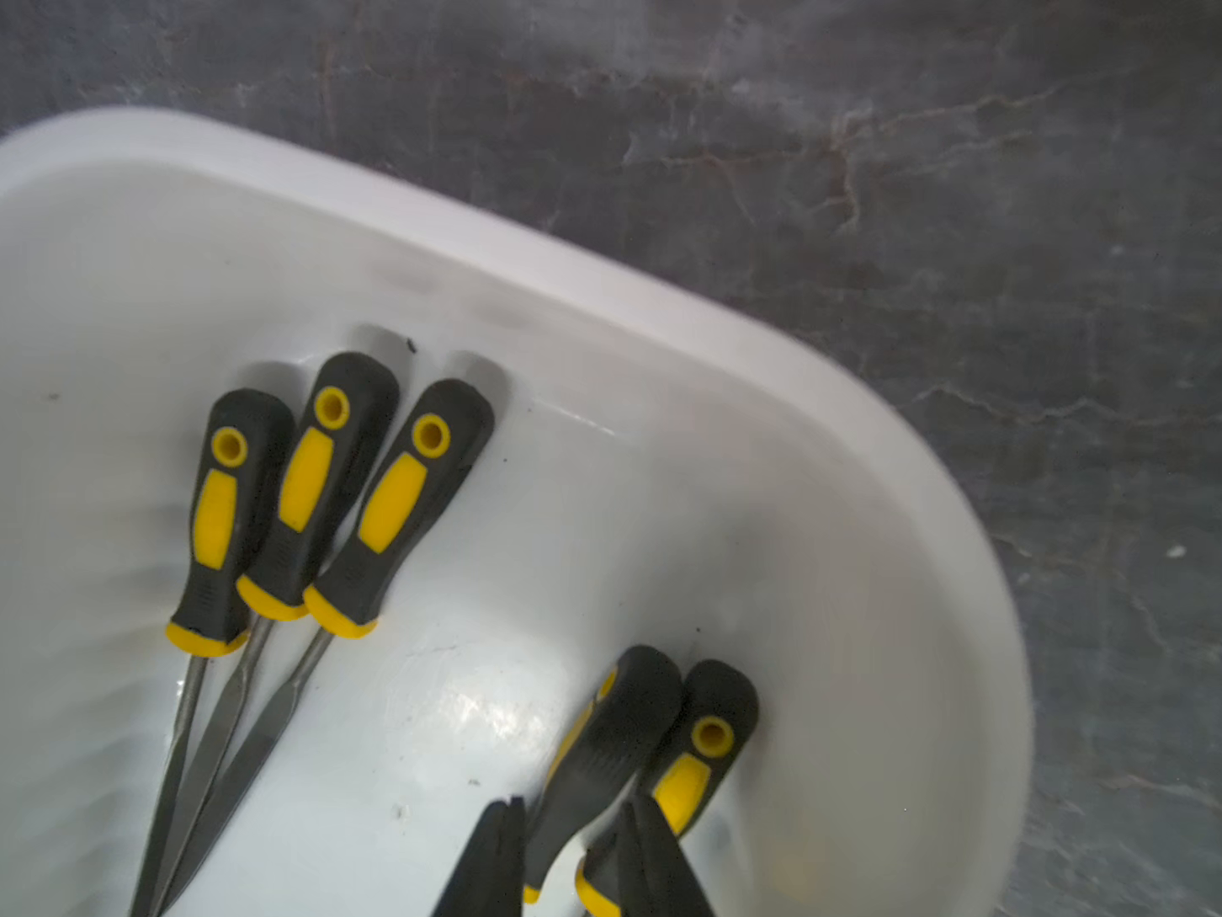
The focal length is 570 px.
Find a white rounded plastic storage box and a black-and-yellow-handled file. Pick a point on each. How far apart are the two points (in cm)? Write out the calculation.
White rounded plastic storage box: at (702, 503), depth ≈ 12.3 cm
Black-and-yellow-handled file: at (613, 738), depth ≈ 11.8 cm
Gap across the image ≈ 5.0 cm
Depth gap = 12.3 - 11.8 = 0.5 cm
Total distance = sqrt(gap across the image^2 + depth gap^2) = sqrt(5.0^2 + 0.5^2) = 5.0 cm
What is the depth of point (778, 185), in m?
0.12
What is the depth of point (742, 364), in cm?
6.2
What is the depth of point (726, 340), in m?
0.06
